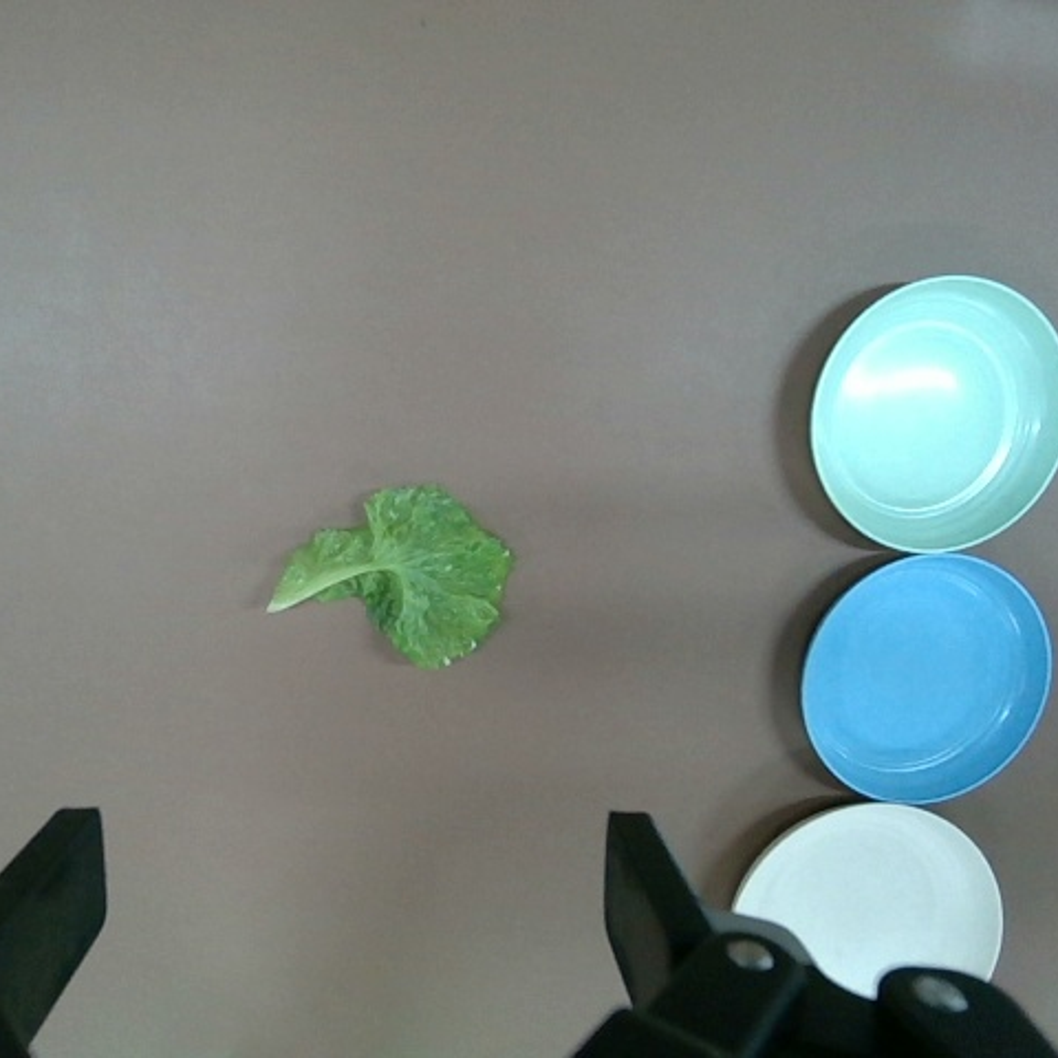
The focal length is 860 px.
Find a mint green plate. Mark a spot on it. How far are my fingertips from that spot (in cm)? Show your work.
Where the fingertips would meet: at (354, 861), depth ≈ 16.4 cm
Mint green plate: at (942, 397), depth ≈ 62.6 cm
Forward = object depth - fingertip depth = 62.6 - 16.4 = 46.2 cm
Right of the fingertips ≈ 40.4 cm
Down from the fingertips ≈ -16.6 cm
Straight-line distance = √(forward² + right² + down²) = √(46.2² + 40.4² + (-16.6)²) = 63.6 cm
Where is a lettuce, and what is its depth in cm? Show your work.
Location: (428, 574)
Opposite edges: (315, 535), (500, 603)
Size in pixels = √((500 - 315)² + (603 - 535)²) = 197 px
Actual size ≈ 14.2 cm
Depth = focal length × actual size / size in pixels = 860 × 14.2 / 197 = 62.0 cm
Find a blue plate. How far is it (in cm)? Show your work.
Location: (926, 673)
Opposite edges: (803, 679), (1050, 679)
Size in pixels = 1050 - 803 = 247 px
Actual size ≈ 19.7 cm
Depth = focal length × actual size / size in pixels = 860 × 19.7 / 247 = 68.6 cm
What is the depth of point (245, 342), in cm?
59.5
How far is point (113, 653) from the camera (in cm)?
62.2
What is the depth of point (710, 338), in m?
0.62
